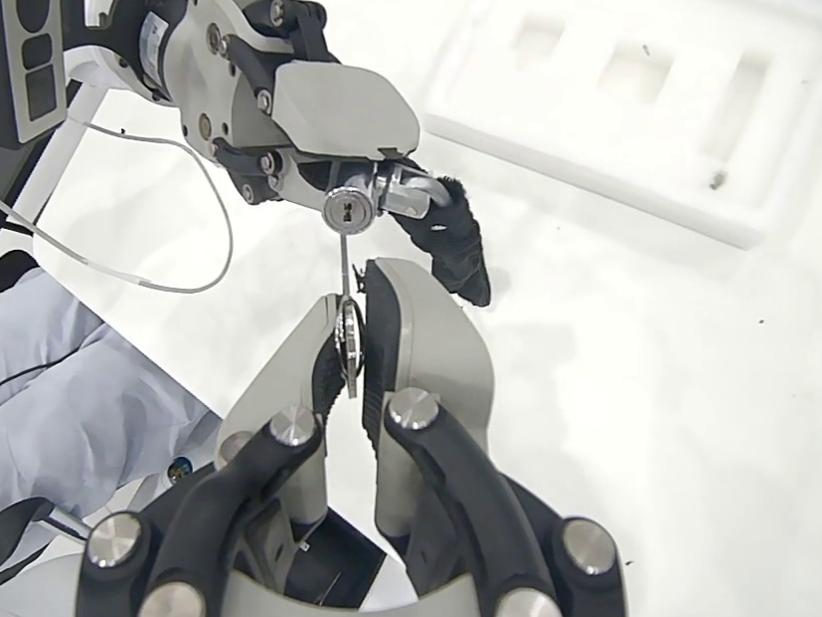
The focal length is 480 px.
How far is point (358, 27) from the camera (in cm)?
52.4
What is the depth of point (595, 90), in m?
0.412
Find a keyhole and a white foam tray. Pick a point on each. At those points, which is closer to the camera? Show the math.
Keyhole: pixel (348, 211), depth ≈ 16.4 cm
White foam tray: pixel (641, 76), depth ≈ 40.1 cm
Comparison: 16.4 < 40.1
Closer: keyhole
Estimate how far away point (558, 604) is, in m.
0.063
